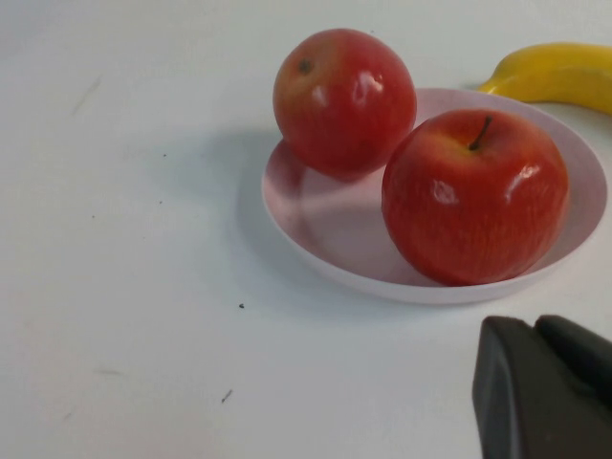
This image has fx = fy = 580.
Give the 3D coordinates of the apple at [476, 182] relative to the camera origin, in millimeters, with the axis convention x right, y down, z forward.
(70, -24, 236)
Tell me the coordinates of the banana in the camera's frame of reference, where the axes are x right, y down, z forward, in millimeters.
(160, -111, 383)
